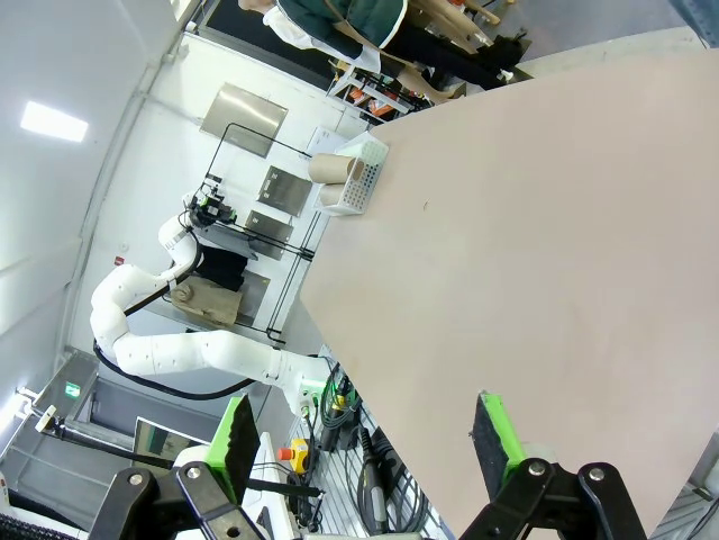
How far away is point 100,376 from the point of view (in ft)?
13.94

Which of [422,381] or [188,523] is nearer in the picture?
[188,523]

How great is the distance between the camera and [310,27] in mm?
1793

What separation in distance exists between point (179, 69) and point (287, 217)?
2076 mm

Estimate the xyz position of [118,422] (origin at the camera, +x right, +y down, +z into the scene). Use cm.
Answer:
(-310.7, 175.9, 439.1)

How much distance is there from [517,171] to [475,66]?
1.91 meters

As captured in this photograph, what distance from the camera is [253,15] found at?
3724 millimetres

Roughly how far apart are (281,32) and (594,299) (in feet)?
7.87

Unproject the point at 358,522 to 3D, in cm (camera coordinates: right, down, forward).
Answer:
(-0.4, 52.9, 80.6)

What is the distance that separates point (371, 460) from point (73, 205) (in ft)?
11.77

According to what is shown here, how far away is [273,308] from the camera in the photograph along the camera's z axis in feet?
15.10

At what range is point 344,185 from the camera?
102.5 centimetres

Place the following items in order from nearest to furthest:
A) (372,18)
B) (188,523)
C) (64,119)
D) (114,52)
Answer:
(188,523)
(372,18)
(64,119)
(114,52)

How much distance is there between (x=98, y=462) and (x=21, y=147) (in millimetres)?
2669

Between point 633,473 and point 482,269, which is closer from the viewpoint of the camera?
point 633,473

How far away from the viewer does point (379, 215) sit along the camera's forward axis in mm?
921

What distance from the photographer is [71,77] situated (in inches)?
79.40

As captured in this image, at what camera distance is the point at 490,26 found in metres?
2.56

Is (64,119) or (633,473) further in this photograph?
(64,119)

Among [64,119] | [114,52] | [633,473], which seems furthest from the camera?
[114,52]

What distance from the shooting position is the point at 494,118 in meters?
0.61

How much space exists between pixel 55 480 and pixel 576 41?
4601 mm

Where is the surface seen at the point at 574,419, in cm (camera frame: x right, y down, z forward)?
(19.6, 12.3, 32.5)
